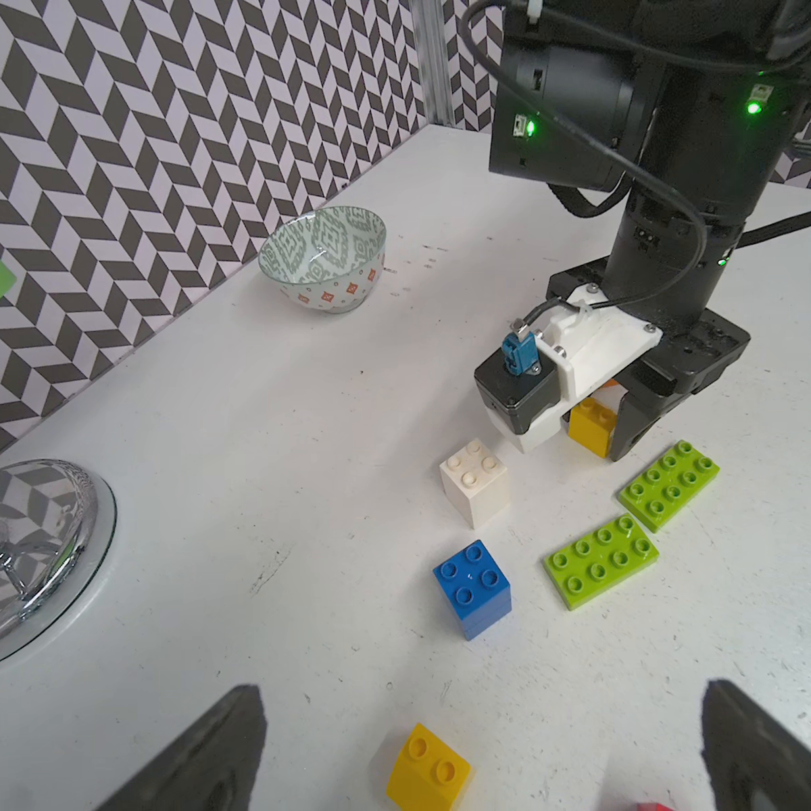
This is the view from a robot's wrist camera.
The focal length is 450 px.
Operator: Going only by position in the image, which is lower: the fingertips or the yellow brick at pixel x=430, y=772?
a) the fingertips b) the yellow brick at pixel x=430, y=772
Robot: b
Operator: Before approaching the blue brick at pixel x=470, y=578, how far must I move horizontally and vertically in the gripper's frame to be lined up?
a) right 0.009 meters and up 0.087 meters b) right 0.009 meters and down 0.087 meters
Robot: b
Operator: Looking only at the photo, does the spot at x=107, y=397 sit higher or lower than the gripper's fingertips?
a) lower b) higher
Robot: b
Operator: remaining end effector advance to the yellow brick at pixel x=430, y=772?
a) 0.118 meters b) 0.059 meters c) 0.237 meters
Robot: b
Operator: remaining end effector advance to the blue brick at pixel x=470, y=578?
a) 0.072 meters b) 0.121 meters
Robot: b
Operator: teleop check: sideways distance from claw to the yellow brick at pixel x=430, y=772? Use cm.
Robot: left 1.2 centimeters
